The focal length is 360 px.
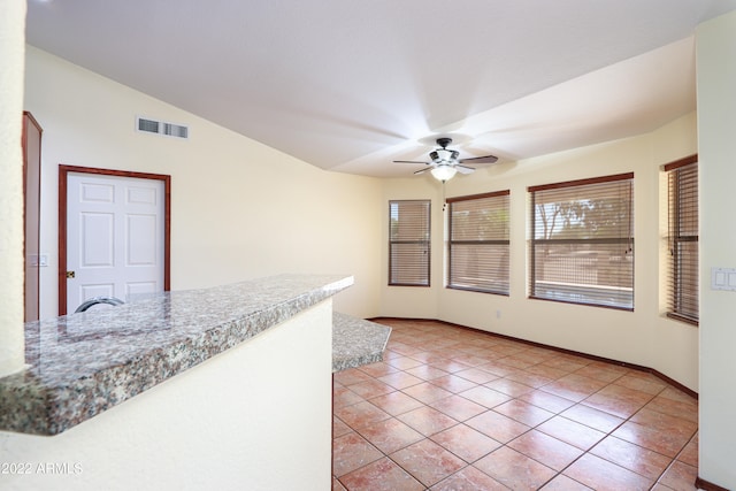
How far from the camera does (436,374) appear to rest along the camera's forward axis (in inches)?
147

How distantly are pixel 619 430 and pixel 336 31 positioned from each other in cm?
336

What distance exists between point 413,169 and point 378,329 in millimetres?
4072

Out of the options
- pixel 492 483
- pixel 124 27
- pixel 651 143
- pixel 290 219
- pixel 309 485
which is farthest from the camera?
pixel 290 219

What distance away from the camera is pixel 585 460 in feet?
7.43

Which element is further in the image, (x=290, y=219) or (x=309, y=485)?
(x=290, y=219)

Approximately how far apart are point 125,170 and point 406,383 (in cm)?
345

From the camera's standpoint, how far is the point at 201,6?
217cm

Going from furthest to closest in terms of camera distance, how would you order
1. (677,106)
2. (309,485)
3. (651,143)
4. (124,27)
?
(651,143)
(677,106)
(124,27)
(309,485)

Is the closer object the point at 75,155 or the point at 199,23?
the point at 199,23

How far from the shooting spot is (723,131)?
190cm

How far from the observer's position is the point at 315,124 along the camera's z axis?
3.74 m

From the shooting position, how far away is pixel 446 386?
3.42m

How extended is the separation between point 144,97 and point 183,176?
0.83 m

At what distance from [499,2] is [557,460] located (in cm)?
270

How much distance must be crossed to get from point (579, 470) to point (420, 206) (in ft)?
14.5

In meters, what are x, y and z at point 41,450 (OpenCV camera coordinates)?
(-0.32, 0.20, 0.36)

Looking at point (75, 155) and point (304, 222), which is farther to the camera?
point (304, 222)

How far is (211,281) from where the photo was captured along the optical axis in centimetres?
407

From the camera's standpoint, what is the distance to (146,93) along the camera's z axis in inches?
142

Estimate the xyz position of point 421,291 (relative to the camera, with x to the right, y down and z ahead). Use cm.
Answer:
(90, 77, 609)

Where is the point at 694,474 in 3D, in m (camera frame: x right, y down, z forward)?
(1.91, 1.34, 2.12)

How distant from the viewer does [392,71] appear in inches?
105
